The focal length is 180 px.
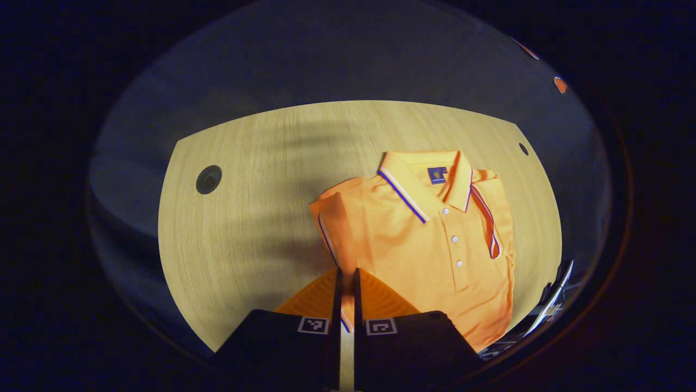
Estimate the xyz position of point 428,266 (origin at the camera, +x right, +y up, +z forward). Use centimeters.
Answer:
(11.0, -10.3, 20.4)

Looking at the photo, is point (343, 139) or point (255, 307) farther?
point (343, 139)

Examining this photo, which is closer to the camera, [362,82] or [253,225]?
[253,225]

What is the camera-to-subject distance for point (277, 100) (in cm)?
26.1

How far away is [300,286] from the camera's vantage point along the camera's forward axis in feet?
0.598

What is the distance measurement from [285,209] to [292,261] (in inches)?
2.95

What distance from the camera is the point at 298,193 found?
8.93 inches

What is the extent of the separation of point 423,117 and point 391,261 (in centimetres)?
33.1

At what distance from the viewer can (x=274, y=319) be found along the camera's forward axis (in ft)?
0.200

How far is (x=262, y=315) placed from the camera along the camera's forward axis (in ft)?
0.204

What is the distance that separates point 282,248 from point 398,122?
12.40 inches

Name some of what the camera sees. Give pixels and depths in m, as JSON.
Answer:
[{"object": "shirt", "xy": [435, 256], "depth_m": 0.210}, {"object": "desk", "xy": [244, 218], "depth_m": 0.206}]

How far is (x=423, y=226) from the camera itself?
8.80 inches

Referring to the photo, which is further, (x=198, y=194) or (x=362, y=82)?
(x=362, y=82)

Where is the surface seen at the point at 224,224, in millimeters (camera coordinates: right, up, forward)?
(-174, -39, 198)

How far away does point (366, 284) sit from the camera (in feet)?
0.382

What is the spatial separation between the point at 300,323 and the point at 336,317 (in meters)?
0.022

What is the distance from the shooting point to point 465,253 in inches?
8.40
